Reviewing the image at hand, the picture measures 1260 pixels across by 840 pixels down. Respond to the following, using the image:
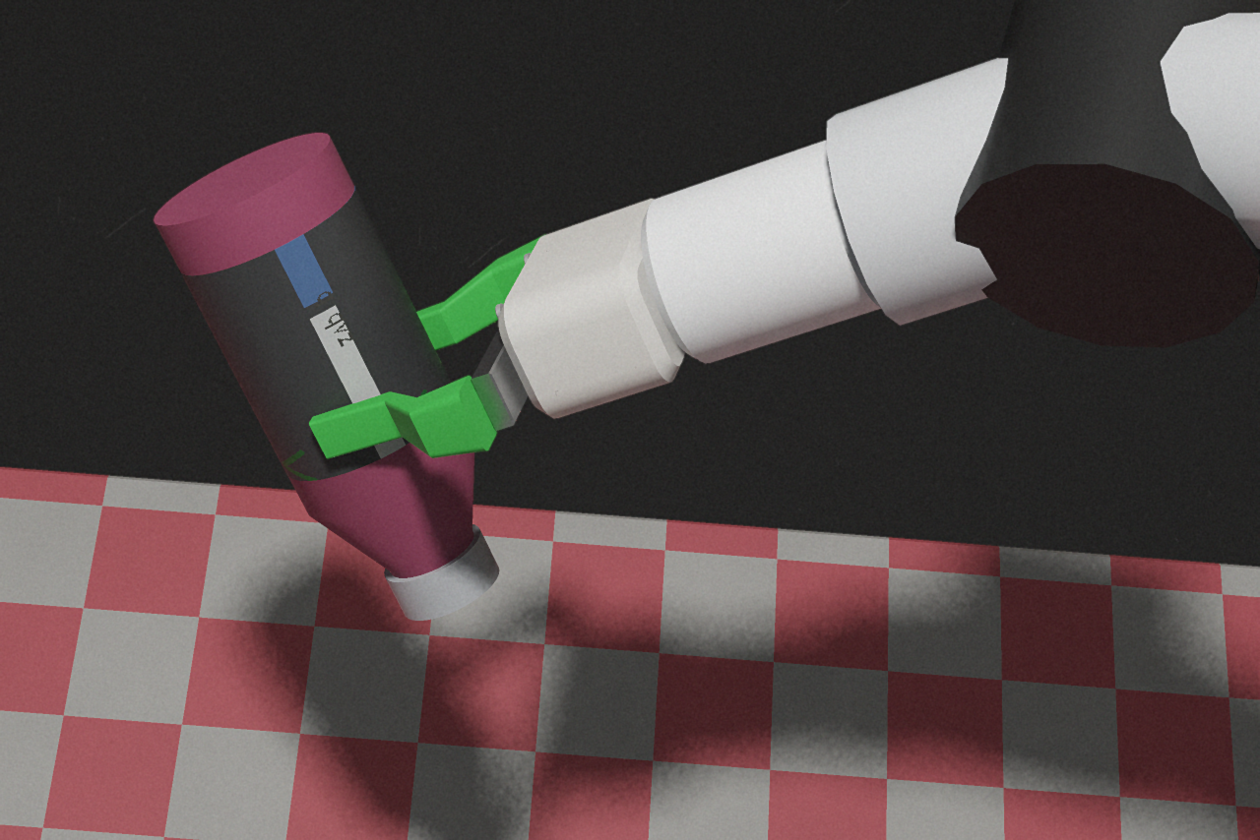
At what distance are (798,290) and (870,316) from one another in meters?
1.457

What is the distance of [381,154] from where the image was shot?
2115 millimetres

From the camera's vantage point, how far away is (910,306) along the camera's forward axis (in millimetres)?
614

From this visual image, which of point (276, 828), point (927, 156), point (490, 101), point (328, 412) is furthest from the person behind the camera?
point (490, 101)

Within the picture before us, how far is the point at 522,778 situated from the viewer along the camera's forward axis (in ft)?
3.022

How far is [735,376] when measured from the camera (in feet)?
6.655

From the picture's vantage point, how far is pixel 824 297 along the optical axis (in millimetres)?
618

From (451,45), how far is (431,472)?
1.553 metres

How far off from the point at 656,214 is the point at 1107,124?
0.408 feet

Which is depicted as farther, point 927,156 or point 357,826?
point 357,826

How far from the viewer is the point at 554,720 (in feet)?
3.062

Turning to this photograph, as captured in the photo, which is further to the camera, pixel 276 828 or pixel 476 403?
pixel 276 828

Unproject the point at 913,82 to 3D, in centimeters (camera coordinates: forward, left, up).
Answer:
(218.7, -25.1, 30.0)

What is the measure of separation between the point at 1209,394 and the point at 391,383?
1.492 metres

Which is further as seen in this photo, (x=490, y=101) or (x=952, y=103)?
(x=490, y=101)

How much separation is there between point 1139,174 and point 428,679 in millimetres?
454

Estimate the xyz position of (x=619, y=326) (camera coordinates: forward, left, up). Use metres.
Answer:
(0.621, 0.003, 0.024)

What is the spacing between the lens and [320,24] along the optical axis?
85.83 inches

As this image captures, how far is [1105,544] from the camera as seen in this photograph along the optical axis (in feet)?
6.471

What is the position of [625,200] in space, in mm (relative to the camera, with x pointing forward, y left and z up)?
(2107, 4, 188)

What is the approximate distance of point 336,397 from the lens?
2.139 feet

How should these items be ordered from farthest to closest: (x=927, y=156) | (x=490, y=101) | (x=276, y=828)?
(x=490, y=101) > (x=276, y=828) > (x=927, y=156)

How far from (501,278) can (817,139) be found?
147.8 cm
